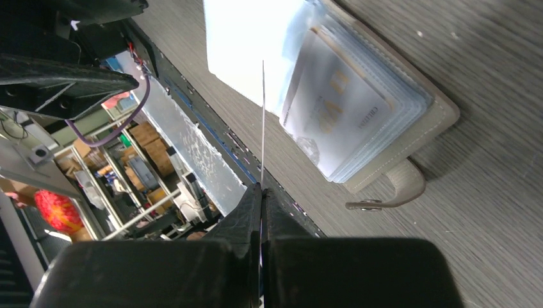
Would pixel (296, 212) be farther from the viewpoint than pixel (88, 108)? Yes or no?
yes
Please report the distance between the lens and pixel (438, 209). No need to be exact.
14 centimeters
Seen from the camera, which is farther off, pixel (137, 39) or pixel (369, 20)?
pixel (137, 39)
